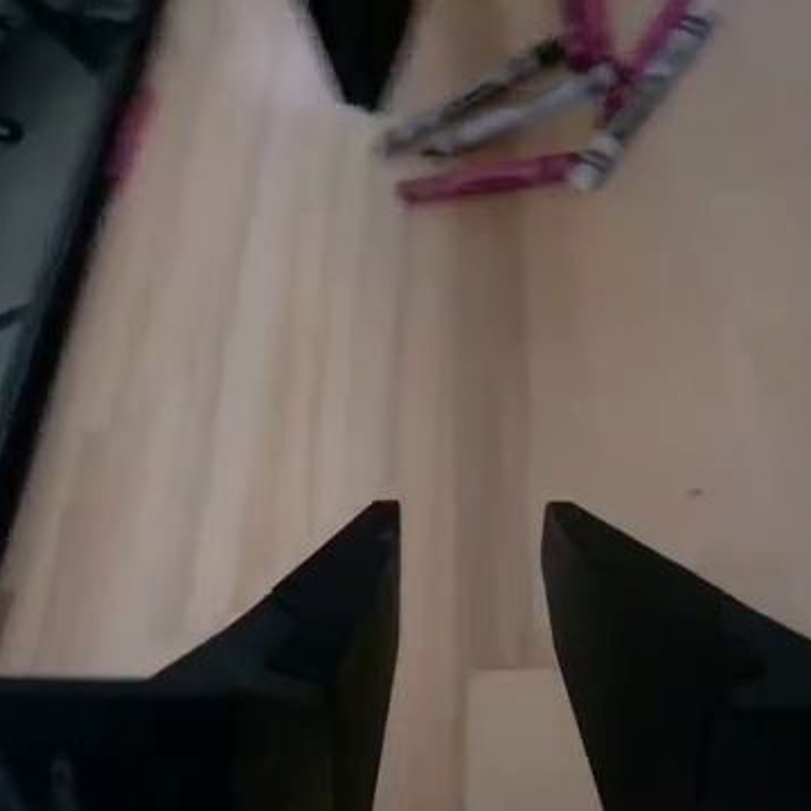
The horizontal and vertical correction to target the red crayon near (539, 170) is 3.6 cm to the right and 4.7 cm up.
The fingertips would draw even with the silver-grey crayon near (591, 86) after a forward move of 20.5 cm.
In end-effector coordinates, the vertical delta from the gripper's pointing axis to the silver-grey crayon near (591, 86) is 7.7 cm up.
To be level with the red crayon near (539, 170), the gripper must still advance 18.6 cm.
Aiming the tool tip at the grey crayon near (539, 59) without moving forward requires 4.0 cm to the right and 8.9 cm up.
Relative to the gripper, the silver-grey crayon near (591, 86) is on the right.
